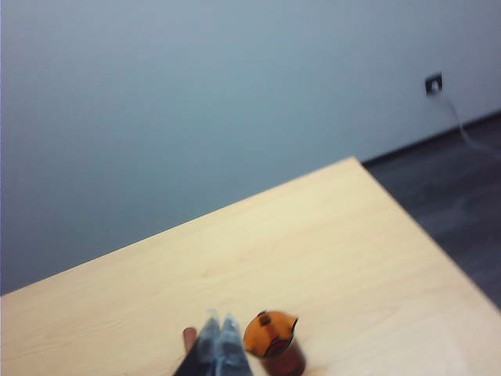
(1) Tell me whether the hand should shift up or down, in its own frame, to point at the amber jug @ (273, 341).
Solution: Down
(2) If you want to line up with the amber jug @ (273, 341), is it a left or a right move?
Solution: Right
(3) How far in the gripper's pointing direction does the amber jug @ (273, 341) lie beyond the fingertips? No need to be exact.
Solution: 8 inches
